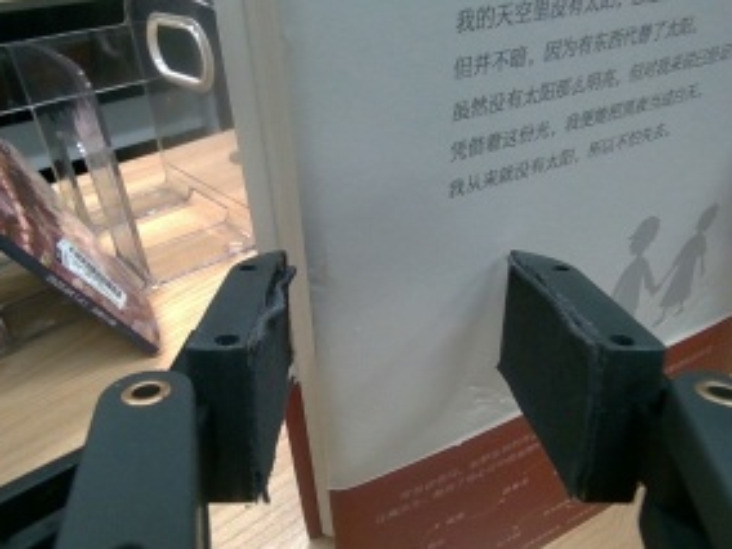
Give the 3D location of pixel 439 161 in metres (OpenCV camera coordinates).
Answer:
(0.010, -0.016, 0.079)

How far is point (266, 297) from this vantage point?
0.269 feet

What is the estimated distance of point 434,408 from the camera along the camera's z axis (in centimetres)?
10.4

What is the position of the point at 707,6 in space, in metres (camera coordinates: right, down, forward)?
(0.062, -0.048, 0.102)

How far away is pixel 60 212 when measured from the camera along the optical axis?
30.0 cm

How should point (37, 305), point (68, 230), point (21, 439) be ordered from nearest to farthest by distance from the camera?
1. point (21, 439)
2. point (68, 230)
3. point (37, 305)

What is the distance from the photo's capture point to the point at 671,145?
101mm

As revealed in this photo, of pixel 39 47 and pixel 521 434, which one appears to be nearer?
pixel 521 434

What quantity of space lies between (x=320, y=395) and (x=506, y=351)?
0.107ft

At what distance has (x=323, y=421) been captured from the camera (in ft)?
0.313

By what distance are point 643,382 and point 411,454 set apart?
59 millimetres

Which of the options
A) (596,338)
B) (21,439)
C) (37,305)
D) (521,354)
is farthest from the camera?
(37,305)

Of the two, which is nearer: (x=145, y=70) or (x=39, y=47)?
(x=39, y=47)

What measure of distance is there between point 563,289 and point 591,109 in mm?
29

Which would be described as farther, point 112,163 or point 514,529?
point 112,163

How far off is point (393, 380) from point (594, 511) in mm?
132

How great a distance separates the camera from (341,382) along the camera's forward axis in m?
0.091

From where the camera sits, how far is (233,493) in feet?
0.245

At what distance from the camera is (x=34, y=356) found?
0.276 m

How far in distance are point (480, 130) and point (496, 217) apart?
0.016m

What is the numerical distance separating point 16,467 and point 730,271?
25.8 centimetres

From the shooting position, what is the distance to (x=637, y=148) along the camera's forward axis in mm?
97

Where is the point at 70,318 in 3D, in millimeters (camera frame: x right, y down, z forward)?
(-162, 24, 301)
